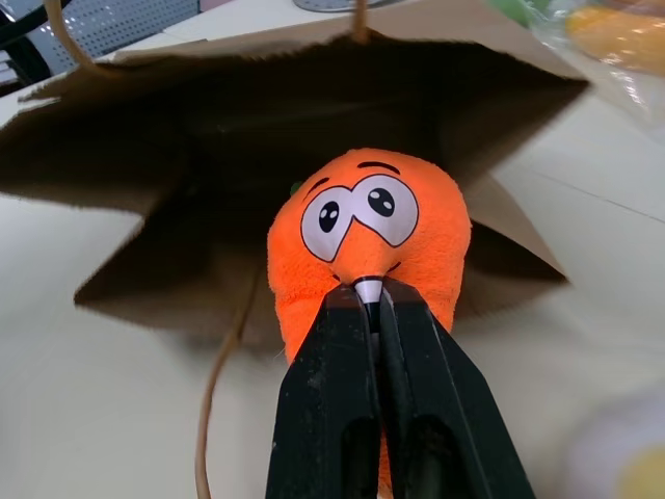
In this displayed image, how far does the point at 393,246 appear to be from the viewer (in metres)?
0.103

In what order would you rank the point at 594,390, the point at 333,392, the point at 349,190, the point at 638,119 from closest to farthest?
the point at 333,392 → the point at 349,190 → the point at 594,390 → the point at 638,119

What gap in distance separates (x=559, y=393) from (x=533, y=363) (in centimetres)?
1.5

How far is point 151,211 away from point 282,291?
10.4 cm

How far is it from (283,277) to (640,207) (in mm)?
222

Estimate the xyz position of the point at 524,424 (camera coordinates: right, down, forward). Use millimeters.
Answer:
(77, 69, 160)

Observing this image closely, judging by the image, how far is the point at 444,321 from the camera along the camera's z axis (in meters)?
0.111

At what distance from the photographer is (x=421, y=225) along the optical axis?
108 millimetres

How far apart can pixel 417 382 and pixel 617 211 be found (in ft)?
0.742

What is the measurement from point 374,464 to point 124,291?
13.7 cm

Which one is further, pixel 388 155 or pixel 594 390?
pixel 594 390

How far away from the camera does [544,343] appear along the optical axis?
17.9cm

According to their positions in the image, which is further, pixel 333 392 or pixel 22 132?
pixel 22 132

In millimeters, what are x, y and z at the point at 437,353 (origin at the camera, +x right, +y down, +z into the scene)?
(18, 17, 68)

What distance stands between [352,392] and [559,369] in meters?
0.148

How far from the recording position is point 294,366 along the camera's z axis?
7.0 cm

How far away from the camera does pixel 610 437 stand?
0.497 feet

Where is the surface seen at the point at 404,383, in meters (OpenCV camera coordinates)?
(0.012, 0.021, 0.064)

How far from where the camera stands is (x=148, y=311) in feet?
0.544

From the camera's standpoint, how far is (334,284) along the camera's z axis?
0.351 feet

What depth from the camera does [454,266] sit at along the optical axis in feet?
0.371

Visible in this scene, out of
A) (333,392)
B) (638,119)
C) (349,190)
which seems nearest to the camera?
(333,392)

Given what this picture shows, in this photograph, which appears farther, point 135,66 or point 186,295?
point 186,295
